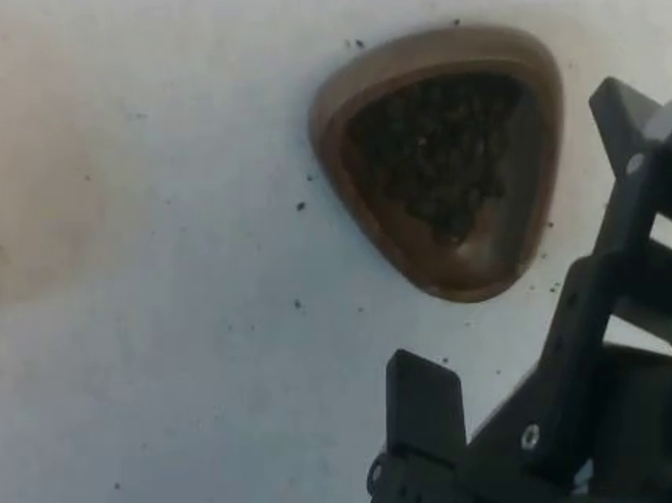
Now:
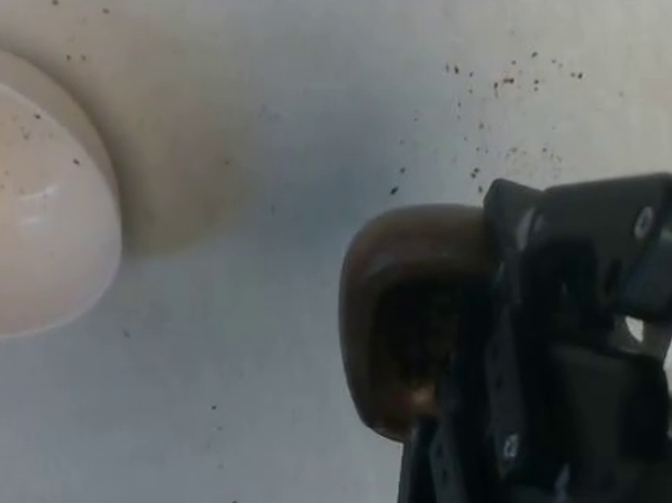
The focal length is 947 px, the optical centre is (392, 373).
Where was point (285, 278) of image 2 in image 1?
[175, 322]
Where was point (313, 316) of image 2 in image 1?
[216, 367]
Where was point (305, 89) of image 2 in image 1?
[168, 78]
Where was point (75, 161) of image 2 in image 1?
out of view
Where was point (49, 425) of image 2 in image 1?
out of view
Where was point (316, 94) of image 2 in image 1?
[182, 83]
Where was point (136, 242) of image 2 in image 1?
out of view
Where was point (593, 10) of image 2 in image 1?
out of view
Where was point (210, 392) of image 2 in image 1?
[102, 467]
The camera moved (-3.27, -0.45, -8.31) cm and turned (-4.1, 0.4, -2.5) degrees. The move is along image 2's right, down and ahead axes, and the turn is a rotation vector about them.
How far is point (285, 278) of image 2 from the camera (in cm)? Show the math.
Same point in image 1: (175, 322)
Lens distortion: small
Corrected for the turn = (175, 322) rotated by (4.1, -0.4, 2.5) degrees = (170, 244)
Disparity in x = 170 - 285 = -115 px
Pixels from centre = 170 - 392 = -222 px
Depth = (focal length * move right - pixels from centre * move ahead) / disparity = (947 * (-3.27) - (-222) * (-8.31)) / (-115) = (-3096.69 - 1844.82) / (-115) = -4941.51 / (-115) = 43.0 cm
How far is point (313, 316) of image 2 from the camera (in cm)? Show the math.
Same point in image 1: (216, 367)
Lens distortion: small
Corrected for the turn = (216, 367) rotated by (4.1, -0.4, 2.5) degrees = (210, 291)
Disparity in x = 210 - 313 = -103 px
Pixels from centre = 210 - 392 = -182 px
Depth = (focal length * move right - pixels from centre * move ahead) / disparity = (947 * (-3.27) - (-182) * (-8.31)) / (-103) = (-3096.69 - 1512.42) / (-103) = -4609.11 / (-103) = 44.7 cm
